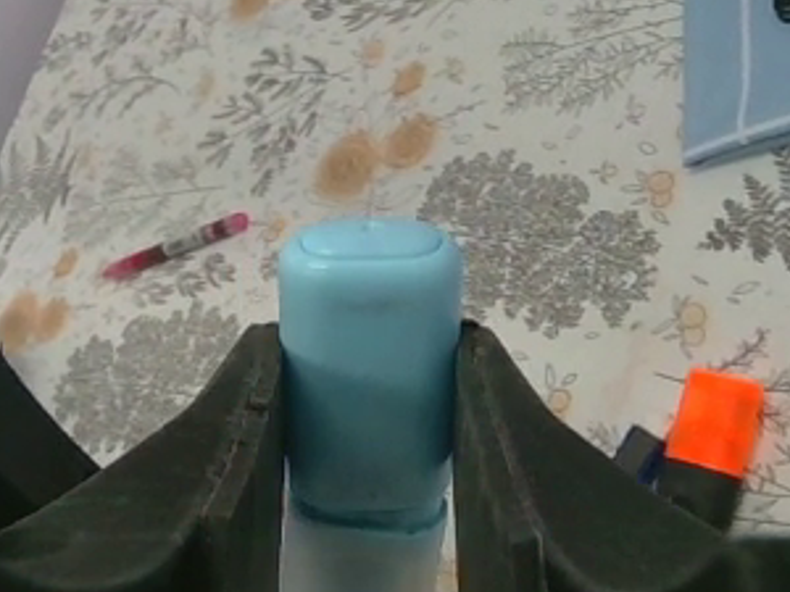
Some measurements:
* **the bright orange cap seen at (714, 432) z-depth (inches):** 13
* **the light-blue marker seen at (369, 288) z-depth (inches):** 5
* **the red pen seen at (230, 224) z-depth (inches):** 22
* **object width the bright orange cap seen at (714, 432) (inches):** 1
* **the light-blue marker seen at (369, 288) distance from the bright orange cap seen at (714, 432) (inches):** 10
